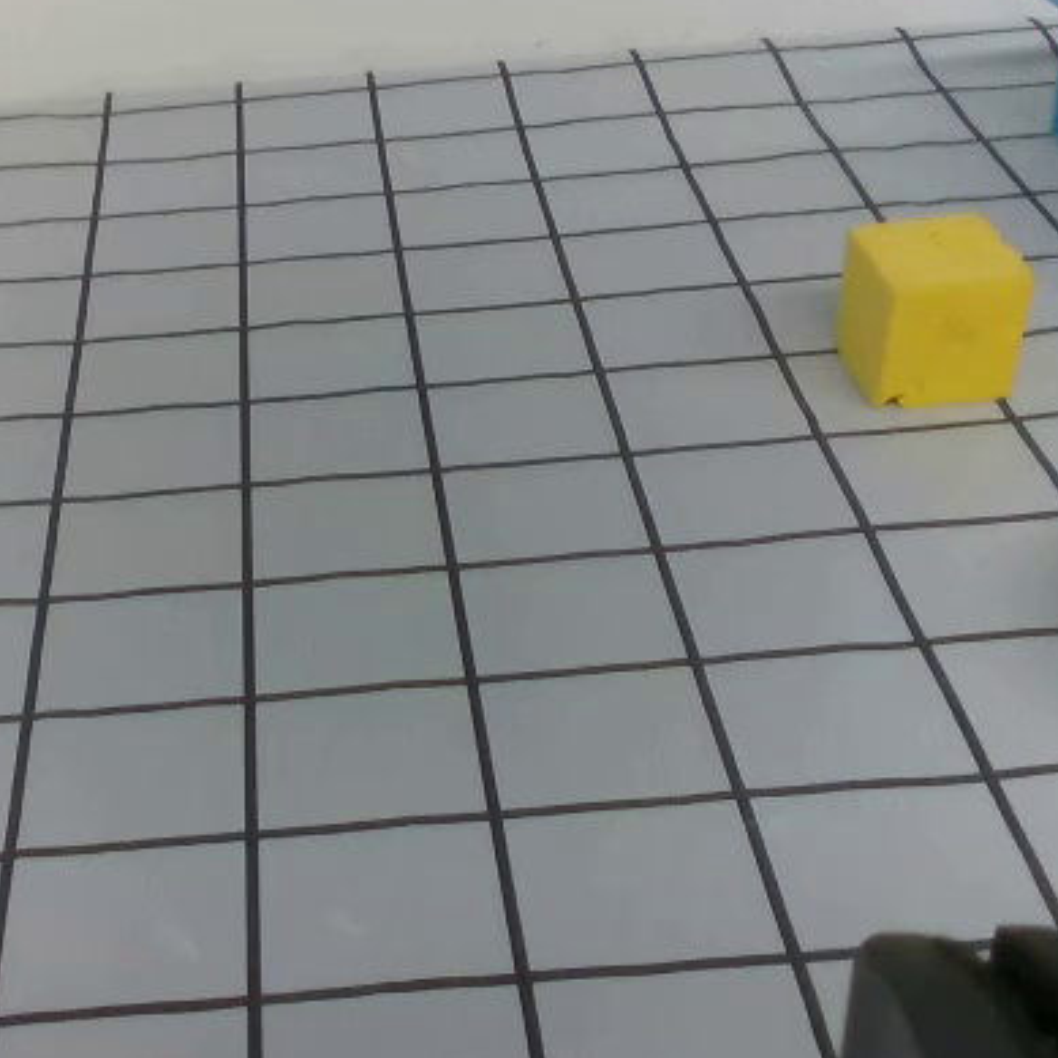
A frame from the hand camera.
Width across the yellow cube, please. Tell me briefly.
5 cm
